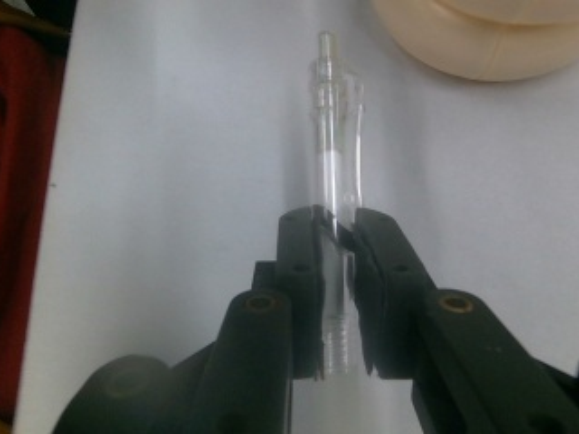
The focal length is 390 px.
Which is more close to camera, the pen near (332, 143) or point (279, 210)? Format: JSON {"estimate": "pen near (332, 143)"}
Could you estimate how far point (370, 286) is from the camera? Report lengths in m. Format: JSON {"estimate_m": 0.079}
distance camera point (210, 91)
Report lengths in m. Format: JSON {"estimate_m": 0.175}
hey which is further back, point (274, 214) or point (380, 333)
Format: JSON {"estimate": "point (274, 214)"}
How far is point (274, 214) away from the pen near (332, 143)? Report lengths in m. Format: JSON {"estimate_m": 0.067}
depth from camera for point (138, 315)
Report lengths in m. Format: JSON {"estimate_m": 0.154}
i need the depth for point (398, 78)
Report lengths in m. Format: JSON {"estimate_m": 0.168}
